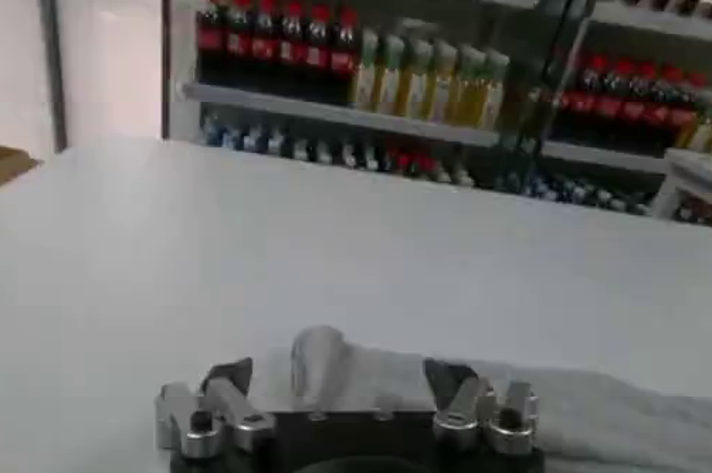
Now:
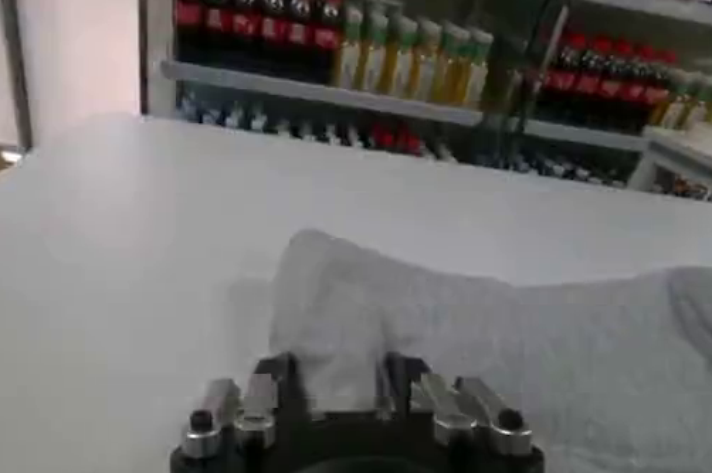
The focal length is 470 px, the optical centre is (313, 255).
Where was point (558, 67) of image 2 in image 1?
[577, 89]
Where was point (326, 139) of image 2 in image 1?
[343, 160]
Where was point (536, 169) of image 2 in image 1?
[556, 191]
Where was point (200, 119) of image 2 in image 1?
[220, 139]
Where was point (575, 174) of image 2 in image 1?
[596, 197]
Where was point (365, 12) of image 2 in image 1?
[381, 36]
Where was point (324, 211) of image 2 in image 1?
[301, 231]
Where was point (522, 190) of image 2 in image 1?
[513, 214]
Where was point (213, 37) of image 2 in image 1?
[233, 61]
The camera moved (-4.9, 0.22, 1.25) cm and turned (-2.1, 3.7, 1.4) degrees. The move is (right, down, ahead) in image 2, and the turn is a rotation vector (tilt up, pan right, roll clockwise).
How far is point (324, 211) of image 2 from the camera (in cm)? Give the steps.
Match in image 1: (301, 231)
Lens distortion: small
Corrected for the turn = (301, 231) rotated by (2.1, -3.7, -1.4) degrees = (270, 214)
Parallax in x = 270 - 324 = -54 px
Pixels from centre = 270 - 313 = -43 px
Depth = (focal length * move right - pixels from centre * move ahead) / parallax = (470 * (-4.9) - (-43) * 1.25) / (-54) = (-2303 - (-53.75)) / (-54) = -2249.25 / (-54) = 41.7 cm
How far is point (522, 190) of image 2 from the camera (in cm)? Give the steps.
Match in image 1: (513, 214)
Lens distortion: small
Corrected for the turn = (513, 214) rotated by (2.1, -3.7, -1.4) degrees = (478, 193)
Parallax in x = 478 - 522 = -44 px
Pixels from centre = 478 - 313 = 165 px
Depth = (focal length * move right - pixels from centre * move ahead) / parallax = (470 * (-4.9) - 165 * 1.25) / (-44) = (-2303 - 206.25) / (-44) = -2509.25 / (-44) = 57.0 cm
